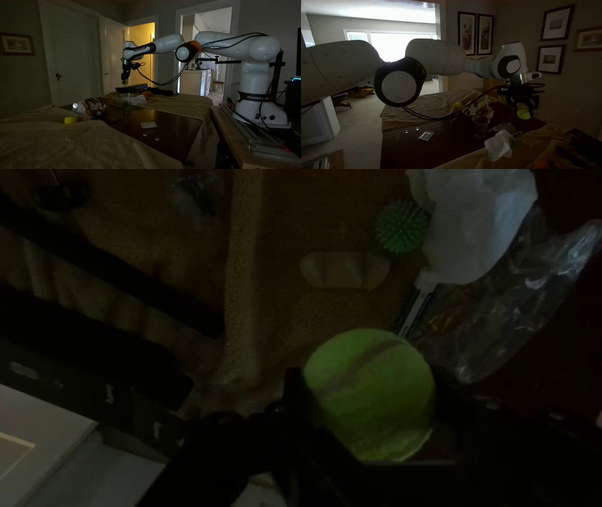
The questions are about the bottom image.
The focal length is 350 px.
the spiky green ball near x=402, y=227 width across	1.6 inches
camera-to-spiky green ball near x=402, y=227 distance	10.0 inches
